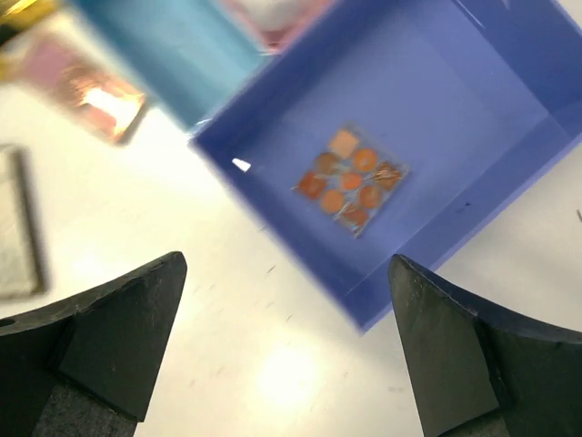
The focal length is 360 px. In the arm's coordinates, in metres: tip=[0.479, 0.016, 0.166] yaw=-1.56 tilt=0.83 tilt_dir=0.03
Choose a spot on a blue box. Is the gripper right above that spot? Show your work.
Blue box: at (466, 86)
Where the gripper would land: (296, 232)
Error right in the image ~ 0.134 m
Error up in the image ~ 0.117 m
Image right, in the arm's axes = (cos(yaw), sin(yaw)) = (cos(-1.56), sin(-1.56)) = (0.011, -1.000)
Image up, in the arm's axes = (-sin(yaw), cos(yaw)) = (1.000, 0.011)
Move = error right * image right + error up * image up = 0.134 * (0.011, -1.000) + 0.117 * (1.000, 0.011) = (0.118, -0.133) m
Goal = tip + move = (0.479, 0.016) + (0.118, -0.133) = (0.597, -0.117) m
Distance to move = sqrt(0.118**2 + (-0.133)**2) = 0.178 m
Lined up (within 0.02 m)? 0.178 >= 0.02, so no
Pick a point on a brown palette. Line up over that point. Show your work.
Brown palette: at (350, 179)
Where the gripper would land: (296, 232)
Error right in the image ~ 0.042 m
Error up in the image ~ 0.043 m
Image right, in the arm's axes = (cos(yaw), sin(yaw)) = (cos(-1.56), sin(-1.56)) = (0.011, -1.000)
Image up, in the arm's axes = (-sin(yaw), cos(yaw)) = (1.000, 0.011)
Move = error right * image right + error up * image up = 0.042 * (0.011, -1.000) + 0.043 * (1.000, 0.011) = (0.043, -0.042) m
Goal = tip + move = (0.479, 0.016) + (0.043, -0.042) = (0.522, -0.026) m
Distance to move = sqrt(0.043**2 + (-0.042)**2) = 0.060 m
Lined up to begin with (within 0.02 m)? 0.060 >= 0.02, so no
